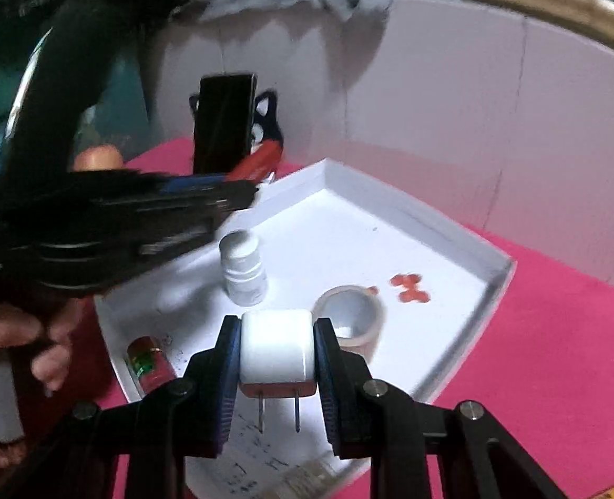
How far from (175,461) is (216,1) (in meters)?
0.491

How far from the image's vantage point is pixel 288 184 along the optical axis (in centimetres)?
35.9

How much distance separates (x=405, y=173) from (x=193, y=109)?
0.279 m

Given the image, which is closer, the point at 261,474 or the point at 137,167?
the point at 261,474

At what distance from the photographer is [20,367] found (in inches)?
3.87

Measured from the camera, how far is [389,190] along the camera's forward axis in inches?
13.17

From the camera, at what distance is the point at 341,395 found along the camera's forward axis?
0.079 m

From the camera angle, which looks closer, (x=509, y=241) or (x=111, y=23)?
(x=111, y=23)

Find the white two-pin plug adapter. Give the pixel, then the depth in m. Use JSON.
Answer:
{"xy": [277, 346], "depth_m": 0.106}

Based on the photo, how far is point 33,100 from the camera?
6.1 cm

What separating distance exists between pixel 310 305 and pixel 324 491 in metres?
0.156

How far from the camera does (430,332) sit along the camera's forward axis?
25.1cm

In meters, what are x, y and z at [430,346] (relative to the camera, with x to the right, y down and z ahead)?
(0.102, 0.078, 0.241)

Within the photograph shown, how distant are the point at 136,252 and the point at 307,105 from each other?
1.130 ft

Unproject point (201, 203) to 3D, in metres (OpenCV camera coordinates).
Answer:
(-0.048, -0.021, 0.141)

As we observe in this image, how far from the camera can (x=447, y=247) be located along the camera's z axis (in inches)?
12.01

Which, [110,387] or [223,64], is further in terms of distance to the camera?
[223,64]

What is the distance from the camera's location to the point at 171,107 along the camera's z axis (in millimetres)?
517
